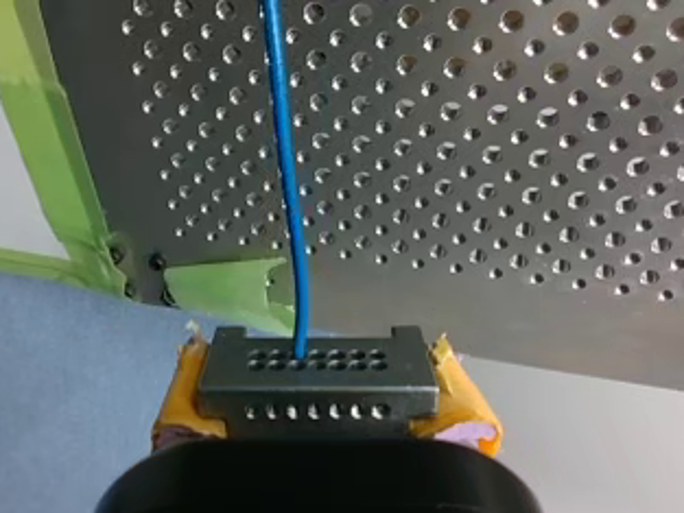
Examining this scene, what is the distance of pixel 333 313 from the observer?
399 millimetres

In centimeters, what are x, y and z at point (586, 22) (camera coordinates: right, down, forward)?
(9.3, -8.9, 26.0)

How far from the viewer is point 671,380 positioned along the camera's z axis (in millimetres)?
369

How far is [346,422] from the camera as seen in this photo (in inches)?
4.47

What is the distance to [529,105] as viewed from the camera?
0.286m

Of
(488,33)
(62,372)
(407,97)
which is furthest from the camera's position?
(62,372)

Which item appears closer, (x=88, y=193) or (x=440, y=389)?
(x=440, y=389)

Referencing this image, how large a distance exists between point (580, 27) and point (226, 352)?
0.208 meters

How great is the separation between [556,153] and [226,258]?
0.193 meters

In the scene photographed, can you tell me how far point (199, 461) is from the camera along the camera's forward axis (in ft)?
0.263

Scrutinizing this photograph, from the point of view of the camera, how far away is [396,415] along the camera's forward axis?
0.114m

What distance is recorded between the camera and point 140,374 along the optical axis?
52.0cm

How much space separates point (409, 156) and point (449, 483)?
25.0 cm

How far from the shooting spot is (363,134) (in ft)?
1.029

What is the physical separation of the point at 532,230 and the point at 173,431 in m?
0.255

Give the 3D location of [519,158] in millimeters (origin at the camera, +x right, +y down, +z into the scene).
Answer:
(79, -44, 303)

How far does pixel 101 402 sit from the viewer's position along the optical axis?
1.779 ft

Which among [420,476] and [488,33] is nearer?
[420,476]

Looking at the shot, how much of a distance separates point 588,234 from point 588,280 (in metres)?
0.029

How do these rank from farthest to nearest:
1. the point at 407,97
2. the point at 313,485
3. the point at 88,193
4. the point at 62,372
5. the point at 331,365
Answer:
the point at 62,372
the point at 88,193
the point at 407,97
the point at 331,365
the point at 313,485

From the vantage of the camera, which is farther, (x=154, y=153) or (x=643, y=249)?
(x=154, y=153)

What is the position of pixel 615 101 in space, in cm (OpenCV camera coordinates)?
(11.1, -6.3, 27.7)

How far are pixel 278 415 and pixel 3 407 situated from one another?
53.2 cm
